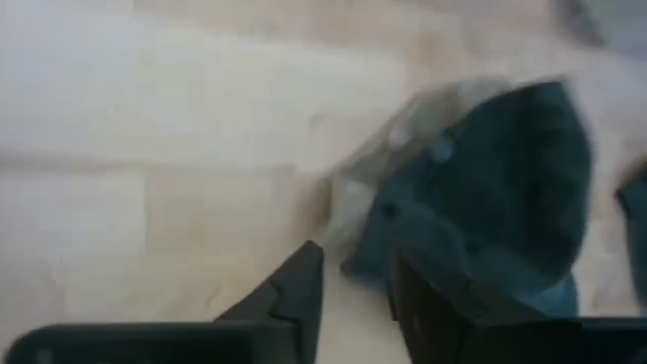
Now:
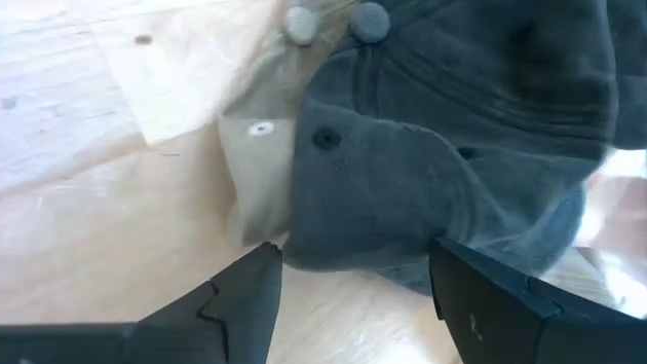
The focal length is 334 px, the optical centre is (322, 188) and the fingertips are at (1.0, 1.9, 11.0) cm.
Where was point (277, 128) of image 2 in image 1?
[365, 190]
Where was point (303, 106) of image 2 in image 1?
[384, 185]
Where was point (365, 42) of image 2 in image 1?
[432, 162]
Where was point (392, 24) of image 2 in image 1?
[454, 156]
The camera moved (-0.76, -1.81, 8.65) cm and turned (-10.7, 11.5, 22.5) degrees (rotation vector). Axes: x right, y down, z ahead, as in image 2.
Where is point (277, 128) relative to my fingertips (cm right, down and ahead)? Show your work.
In image 1: (365, 190)
Lens distortion: small
With the camera's turn undone = (365, 190) rotated by (10.7, -11.5, -22.5) degrees = (285, 125)
Shift in x = 285 − 277 = 8 px, too small to triangulate
Depth by eye ≈ 13.1 cm
Right of the camera = (x − centre x) × depth ÷ focal length = (277 − 322) × 13.1 ÷ 334 = -1.8 cm
Down from the camera = (y − centre y) × depth ÷ focal length = (128 − 188) × 13.1 ÷ 334 = -2.4 cm
Offset = (right, down, depth) − fingertips = (-1.8, -2.4, 13.1) − (1.0, 1.9, 11.0) = (-2.8, -4.3, 2.1) cm
Would the fingertips close on that exact spot? no
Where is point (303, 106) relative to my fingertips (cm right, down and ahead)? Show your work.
In image 1: (384, 185)
Lens distortion: small
With the camera's turn undone = (384, 185) rotated by (10.7, -11.5, -22.5) degrees = (300, 113)
Shift in y = 113 − 106 = 7 px, too small to triangulate
Depth by eye ≈ 13.0 cm
Right of the camera = (x − centre x) × depth ÷ focal length = (303 − 322) × 13.0 ÷ 334 = -0.7 cm
Down from the camera = (y − centre y) × depth ÷ focal length = (106 − 188) × 13.0 ÷ 334 = -3.2 cm
Offset = (right, down, depth) − fingertips = (-0.7, -3.2, 13.0) − (1.0, 1.9, 11.0) = (-1.7, -5.1, 2.0) cm
Would the fingertips close on that exact spot? no
